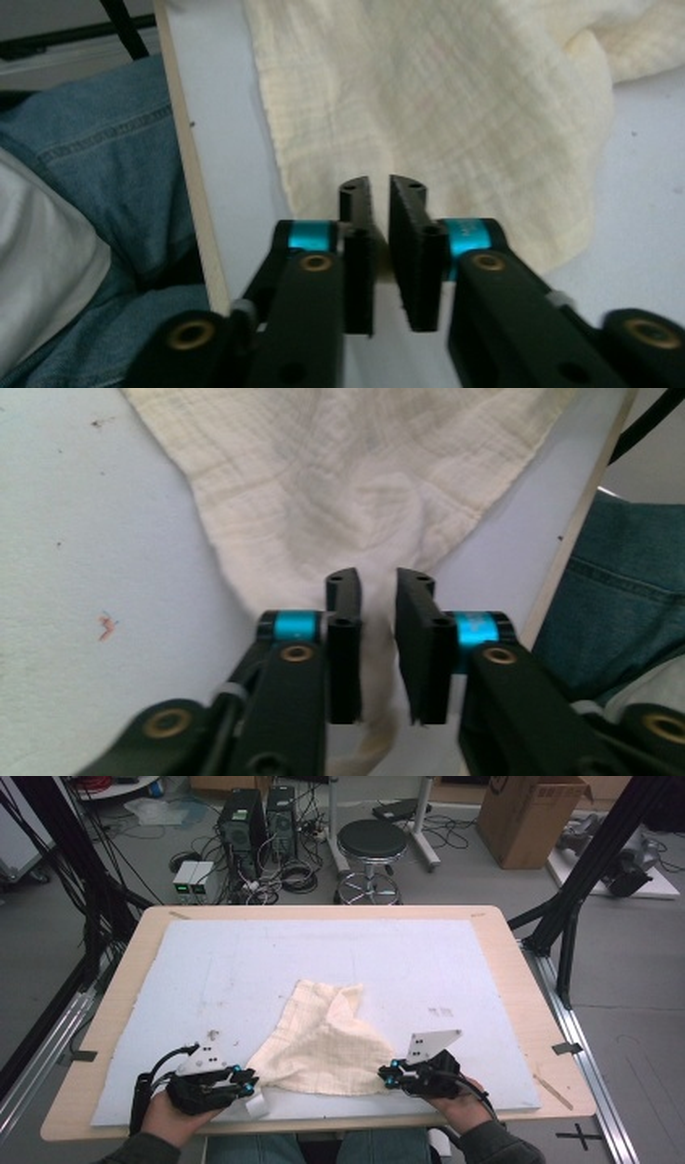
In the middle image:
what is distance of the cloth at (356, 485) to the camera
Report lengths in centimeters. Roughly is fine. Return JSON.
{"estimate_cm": 18}
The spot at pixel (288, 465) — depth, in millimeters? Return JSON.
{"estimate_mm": 189}
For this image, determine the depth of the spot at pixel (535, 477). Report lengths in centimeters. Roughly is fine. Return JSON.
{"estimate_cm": 21}
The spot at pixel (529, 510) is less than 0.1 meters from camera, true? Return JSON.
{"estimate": false}
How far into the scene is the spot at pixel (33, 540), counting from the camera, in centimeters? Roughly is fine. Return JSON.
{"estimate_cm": 16}
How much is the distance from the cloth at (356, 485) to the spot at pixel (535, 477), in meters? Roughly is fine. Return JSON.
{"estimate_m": 0.12}
